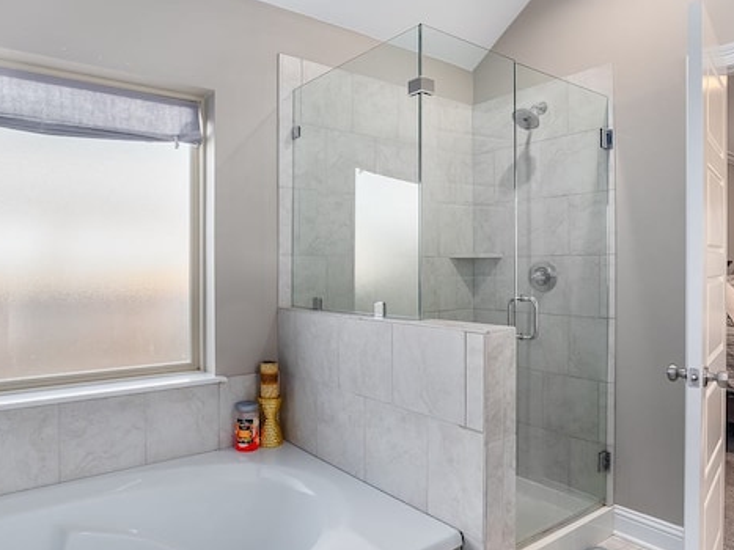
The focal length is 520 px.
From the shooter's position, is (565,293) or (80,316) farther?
(565,293)

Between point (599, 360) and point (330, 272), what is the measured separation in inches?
51.6

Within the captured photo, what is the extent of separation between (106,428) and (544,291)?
1.96 m

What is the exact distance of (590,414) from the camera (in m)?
2.46

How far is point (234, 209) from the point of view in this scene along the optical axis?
7.00 feet

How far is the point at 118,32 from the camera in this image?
184 cm

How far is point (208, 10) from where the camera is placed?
2038 mm

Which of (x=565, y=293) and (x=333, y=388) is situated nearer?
(x=333, y=388)

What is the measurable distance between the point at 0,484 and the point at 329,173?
1631 millimetres

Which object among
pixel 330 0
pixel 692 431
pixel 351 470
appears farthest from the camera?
pixel 330 0

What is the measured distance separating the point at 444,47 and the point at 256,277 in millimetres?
1235

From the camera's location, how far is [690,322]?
158 centimetres

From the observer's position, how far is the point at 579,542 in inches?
88.2

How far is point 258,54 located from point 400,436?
5.40 feet

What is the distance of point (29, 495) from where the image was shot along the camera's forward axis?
163 centimetres

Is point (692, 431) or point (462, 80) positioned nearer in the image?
point (692, 431)

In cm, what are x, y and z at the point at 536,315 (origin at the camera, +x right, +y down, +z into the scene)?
(79, 19, 249)

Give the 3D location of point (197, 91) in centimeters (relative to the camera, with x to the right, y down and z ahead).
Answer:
(-71, -76, 211)

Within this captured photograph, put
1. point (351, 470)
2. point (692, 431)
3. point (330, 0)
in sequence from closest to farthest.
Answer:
point (692, 431) → point (351, 470) → point (330, 0)

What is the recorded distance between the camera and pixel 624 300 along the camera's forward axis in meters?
2.39

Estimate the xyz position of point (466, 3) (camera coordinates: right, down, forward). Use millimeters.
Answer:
(478, -1324, 2569)

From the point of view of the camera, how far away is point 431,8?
2.51 metres

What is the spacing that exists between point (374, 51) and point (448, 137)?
554mm
